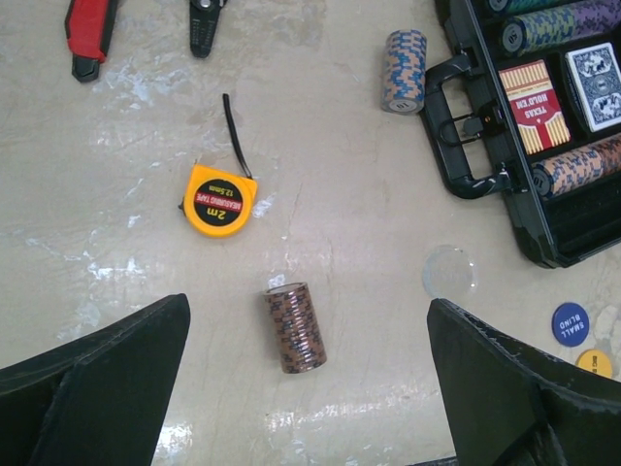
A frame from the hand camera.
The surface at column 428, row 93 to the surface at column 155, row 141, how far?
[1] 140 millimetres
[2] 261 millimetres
[2] 261 millimetres
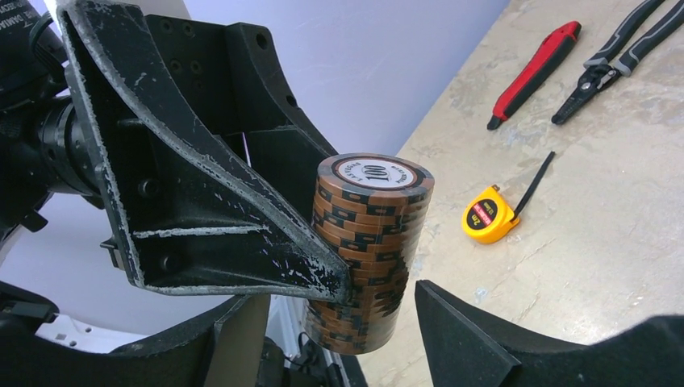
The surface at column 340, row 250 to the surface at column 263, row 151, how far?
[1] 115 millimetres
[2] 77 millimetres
[2] 77 millimetres
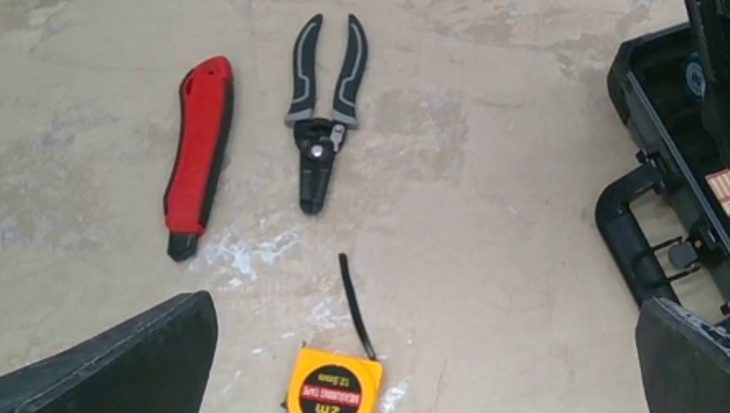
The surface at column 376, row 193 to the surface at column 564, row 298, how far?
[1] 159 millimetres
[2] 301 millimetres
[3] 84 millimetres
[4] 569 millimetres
[1] 159 millimetres
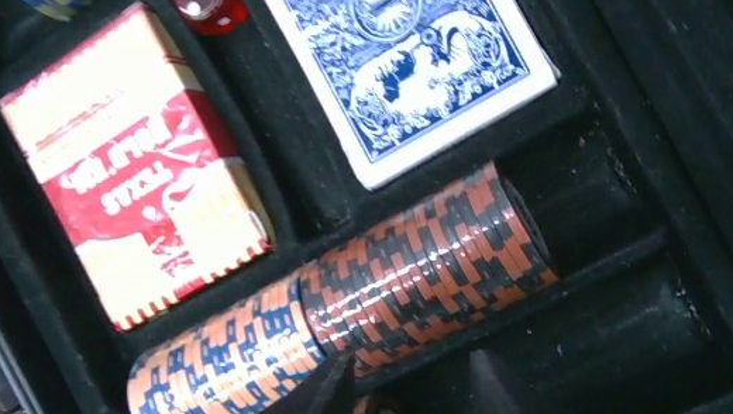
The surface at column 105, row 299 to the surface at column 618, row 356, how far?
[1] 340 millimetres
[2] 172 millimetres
[2] 172 millimetres
